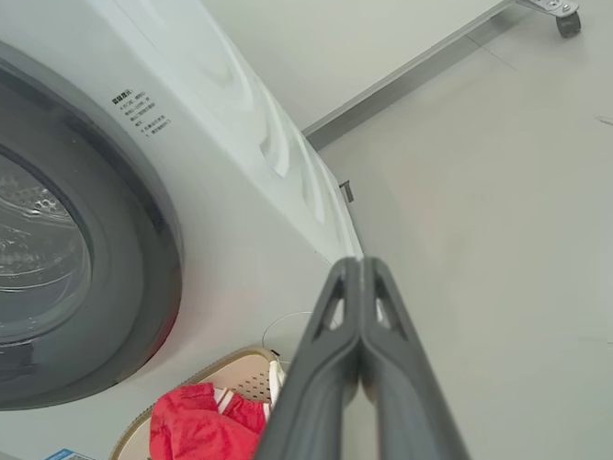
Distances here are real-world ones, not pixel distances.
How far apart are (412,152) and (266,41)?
0.40 meters

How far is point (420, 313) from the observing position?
0.67 meters

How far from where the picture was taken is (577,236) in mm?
592

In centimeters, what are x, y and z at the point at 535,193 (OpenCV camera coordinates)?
(36.1, -5.8, 68.8)

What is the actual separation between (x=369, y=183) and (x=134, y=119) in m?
0.61

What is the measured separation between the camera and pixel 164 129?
0.46 metres

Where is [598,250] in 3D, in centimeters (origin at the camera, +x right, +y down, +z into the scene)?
(38.3, 2.6, 55.7)

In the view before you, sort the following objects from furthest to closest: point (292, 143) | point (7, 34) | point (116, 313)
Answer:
point (292, 143), point (116, 313), point (7, 34)

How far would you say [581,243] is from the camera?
1.906ft

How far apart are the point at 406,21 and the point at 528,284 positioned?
702 mm

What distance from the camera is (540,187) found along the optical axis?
691 millimetres

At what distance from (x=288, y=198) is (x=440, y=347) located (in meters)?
0.29

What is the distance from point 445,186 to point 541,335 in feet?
1.23

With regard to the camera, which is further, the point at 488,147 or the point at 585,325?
the point at 488,147

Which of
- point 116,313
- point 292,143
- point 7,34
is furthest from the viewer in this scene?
point 292,143

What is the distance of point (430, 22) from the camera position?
1034 millimetres

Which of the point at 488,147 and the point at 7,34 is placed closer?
the point at 7,34

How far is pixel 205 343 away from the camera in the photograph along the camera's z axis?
24.28 inches

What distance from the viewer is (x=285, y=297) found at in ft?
1.95

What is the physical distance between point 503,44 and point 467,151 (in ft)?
1.23

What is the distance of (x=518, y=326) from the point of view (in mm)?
555

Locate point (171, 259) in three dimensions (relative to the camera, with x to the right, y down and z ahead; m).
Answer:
(-0.142, 0.032, 0.486)
